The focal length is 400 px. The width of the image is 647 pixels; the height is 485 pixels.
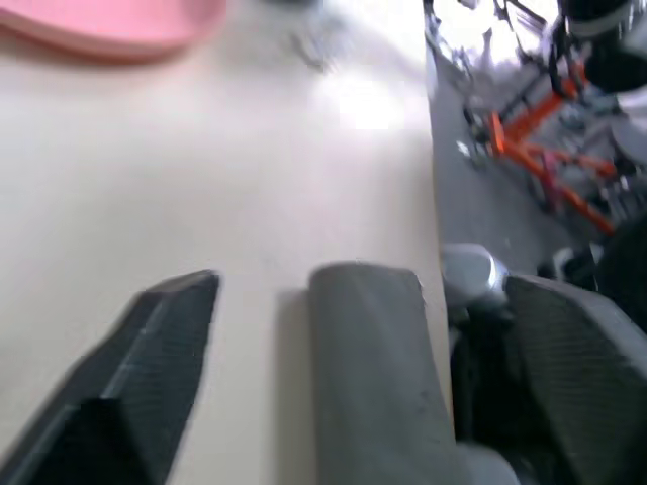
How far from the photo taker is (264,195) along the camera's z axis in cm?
23.6

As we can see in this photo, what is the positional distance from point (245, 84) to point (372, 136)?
10.8 centimetres

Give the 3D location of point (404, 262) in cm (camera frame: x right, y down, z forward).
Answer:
(5.2, 1.1, 26.0)

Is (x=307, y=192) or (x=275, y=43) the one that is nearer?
(x=307, y=192)

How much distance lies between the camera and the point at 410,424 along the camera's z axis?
16.4 centimetres

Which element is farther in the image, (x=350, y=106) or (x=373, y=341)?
(x=350, y=106)

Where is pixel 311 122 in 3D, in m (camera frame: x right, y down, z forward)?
(-0.010, -0.092, 0.298)

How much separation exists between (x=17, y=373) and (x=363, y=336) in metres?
0.135

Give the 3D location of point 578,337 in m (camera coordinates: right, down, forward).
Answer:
(0.046, 0.017, 0.072)

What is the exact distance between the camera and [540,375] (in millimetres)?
85

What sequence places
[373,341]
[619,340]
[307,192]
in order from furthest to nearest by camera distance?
[307,192], [373,341], [619,340]

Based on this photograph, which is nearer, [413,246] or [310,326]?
[310,326]

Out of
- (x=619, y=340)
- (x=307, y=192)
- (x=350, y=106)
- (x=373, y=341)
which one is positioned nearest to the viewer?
(x=619, y=340)

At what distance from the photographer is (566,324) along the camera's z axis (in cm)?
7.6

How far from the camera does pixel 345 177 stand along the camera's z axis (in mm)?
281

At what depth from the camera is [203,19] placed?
0.285 metres

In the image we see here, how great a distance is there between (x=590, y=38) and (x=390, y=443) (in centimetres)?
43.0

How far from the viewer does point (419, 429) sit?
0.164 meters

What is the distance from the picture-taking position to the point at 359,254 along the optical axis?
0.246 metres

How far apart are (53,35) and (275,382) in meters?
0.210

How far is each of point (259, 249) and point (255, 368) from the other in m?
0.065

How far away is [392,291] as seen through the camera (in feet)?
0.648

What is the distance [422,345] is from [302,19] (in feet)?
1.111
